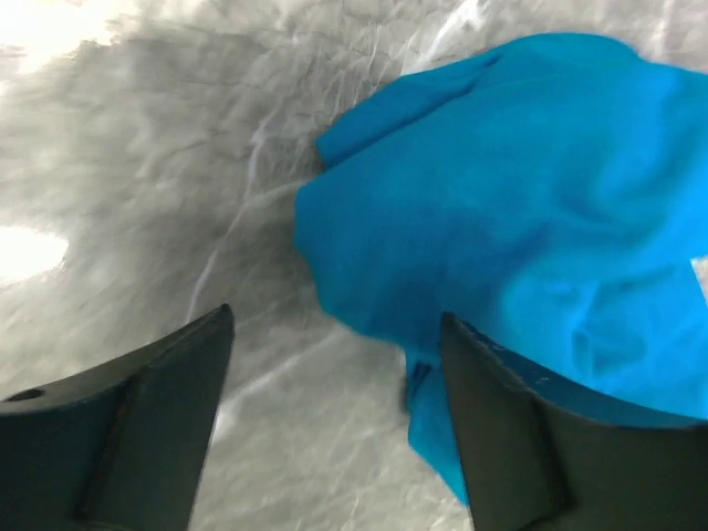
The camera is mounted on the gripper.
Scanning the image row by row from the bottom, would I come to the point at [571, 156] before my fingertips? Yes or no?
No
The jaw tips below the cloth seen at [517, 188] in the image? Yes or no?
Yes
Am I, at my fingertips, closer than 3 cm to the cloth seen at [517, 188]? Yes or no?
No
